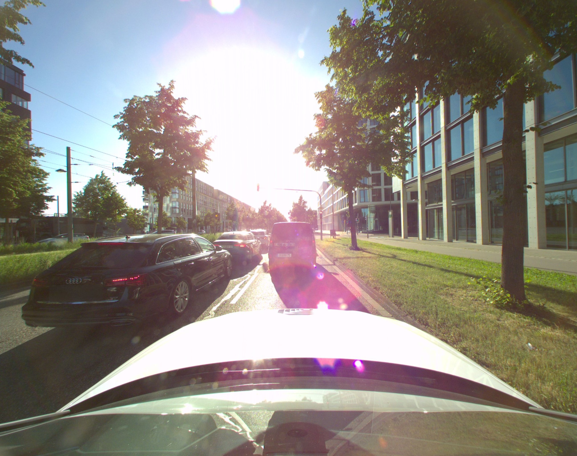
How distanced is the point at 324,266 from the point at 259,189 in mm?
16448

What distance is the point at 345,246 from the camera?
1533 centimetres

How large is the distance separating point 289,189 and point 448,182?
50.6 ft

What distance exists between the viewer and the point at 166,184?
52.7ft

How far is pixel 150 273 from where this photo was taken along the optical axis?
10.6 ft

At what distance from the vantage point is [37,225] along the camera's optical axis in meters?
27.3

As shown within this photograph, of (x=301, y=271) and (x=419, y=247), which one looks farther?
(x=419, y=247)

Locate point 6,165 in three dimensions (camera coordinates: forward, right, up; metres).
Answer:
(13.86, -18.36, 3.86)

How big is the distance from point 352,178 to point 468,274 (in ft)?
27.2

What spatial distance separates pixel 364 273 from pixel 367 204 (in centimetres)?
4550

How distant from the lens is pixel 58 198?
97.0 ft

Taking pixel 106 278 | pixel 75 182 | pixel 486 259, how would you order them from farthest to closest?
pixel 75 182
pixel 486 259
pixel 106 278

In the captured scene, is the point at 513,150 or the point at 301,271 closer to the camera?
the point at 513,150

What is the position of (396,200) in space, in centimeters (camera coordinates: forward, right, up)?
(4734, 2269, 574)

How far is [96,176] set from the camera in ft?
112

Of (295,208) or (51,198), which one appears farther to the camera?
(295,208)

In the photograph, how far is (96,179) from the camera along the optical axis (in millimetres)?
33992

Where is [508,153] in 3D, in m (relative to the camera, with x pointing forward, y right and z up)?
(3.76, 3.75, 1.26)

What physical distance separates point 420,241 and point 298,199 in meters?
48.8

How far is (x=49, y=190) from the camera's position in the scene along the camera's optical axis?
88.7 feet

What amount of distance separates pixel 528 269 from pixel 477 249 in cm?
714

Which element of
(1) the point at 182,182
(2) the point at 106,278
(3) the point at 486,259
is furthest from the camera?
(1) the point at 182,182

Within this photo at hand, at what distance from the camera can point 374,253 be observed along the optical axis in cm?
1117
